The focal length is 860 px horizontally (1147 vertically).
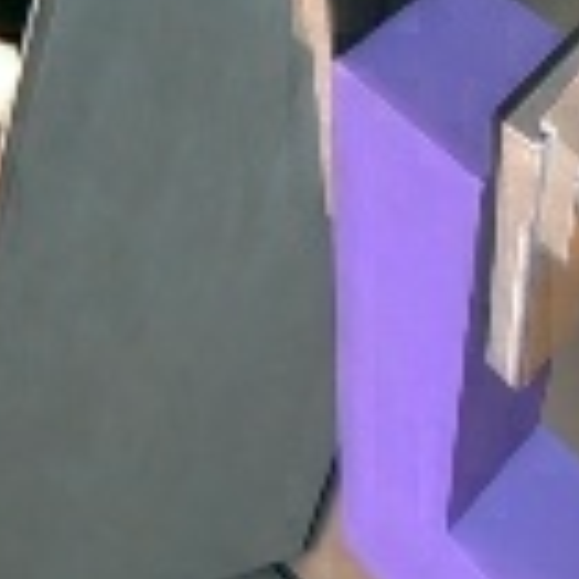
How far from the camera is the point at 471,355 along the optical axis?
137 mm

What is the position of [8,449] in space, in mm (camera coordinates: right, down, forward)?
(-152, 67, 487)

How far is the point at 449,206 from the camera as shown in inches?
4.89

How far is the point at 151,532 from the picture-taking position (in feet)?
1.640

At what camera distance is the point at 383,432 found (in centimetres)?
16.6

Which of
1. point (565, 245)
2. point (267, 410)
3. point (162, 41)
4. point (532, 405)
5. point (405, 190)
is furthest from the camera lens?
point (267, 410)

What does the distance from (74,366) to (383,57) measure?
14.71 inches

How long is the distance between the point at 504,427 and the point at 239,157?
31.4cm

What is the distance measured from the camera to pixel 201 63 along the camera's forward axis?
451mm

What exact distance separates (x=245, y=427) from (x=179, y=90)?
0.140m

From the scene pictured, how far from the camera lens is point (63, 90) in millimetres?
452

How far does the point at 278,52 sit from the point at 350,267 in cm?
31.0

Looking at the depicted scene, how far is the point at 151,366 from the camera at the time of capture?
48.1 cm

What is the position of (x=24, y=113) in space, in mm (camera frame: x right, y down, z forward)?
(-128, -63, 452)

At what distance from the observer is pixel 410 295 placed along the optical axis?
0.141 m

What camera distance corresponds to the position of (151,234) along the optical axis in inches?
18.41

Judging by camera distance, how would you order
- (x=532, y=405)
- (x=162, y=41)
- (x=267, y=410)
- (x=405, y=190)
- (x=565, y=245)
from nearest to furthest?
(x=565, y=245), (x=405, y=190), (x=532, y=405), (x=162, y=41), (x=267, y=410)

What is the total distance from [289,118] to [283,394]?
0.113m

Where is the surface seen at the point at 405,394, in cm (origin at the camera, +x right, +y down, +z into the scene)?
(2.1, 1.4, 15.4)

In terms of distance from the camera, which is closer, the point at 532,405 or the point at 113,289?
the point at 532,405

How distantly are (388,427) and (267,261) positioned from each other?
12.20 inches

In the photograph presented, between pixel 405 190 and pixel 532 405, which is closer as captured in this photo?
pixel 405 190

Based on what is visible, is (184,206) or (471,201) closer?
(471,201)
